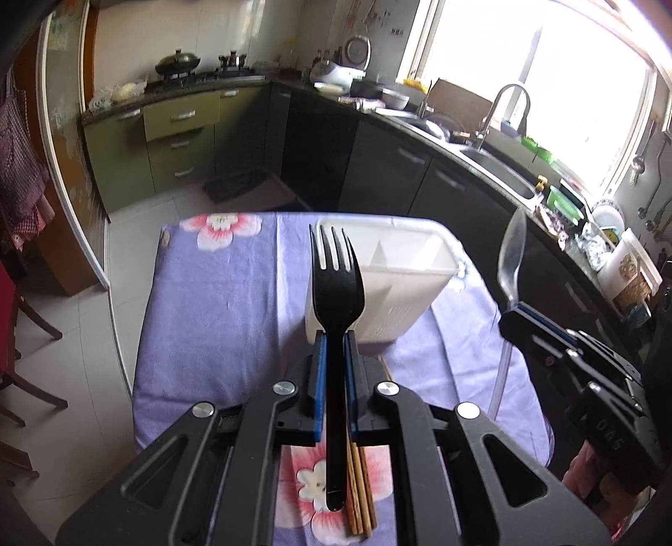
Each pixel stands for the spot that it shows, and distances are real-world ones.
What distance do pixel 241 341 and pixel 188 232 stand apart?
24.2cm

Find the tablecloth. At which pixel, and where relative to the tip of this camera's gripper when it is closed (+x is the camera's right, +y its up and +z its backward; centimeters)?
(218, 319), offset (-15.5, -2.5, -19.0)

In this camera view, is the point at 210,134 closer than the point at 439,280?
No

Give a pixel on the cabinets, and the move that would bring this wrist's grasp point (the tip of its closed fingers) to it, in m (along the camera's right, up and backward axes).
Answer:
(180,143), offset (-0.973, 0.876, -1.144)

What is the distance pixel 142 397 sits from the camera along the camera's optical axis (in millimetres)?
224

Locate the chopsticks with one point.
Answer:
[360, 495]

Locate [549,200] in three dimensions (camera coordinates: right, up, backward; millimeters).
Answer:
(871, 301, -737)

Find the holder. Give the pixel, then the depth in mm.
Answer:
(403, 290), 245 mm

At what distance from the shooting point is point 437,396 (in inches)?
12.00

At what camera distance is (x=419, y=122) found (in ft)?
3.382

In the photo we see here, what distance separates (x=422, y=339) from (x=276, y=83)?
5.594 ft

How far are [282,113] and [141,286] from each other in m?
1.321

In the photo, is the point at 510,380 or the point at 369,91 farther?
the point at 369,91

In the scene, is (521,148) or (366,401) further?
(521,148)

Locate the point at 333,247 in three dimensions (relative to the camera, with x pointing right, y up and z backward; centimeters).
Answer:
(0.0, 1.5, -13.9)

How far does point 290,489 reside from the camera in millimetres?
202

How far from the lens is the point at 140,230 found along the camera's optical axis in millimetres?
1302

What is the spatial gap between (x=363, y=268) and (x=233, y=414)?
0.528 ft

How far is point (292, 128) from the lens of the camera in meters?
1.394

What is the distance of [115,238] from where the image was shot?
1214 mm

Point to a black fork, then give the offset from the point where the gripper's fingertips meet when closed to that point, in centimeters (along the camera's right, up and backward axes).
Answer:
(336, 285), offset (0.1, 3.0, 0.3)

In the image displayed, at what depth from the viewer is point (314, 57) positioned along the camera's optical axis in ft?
4.921
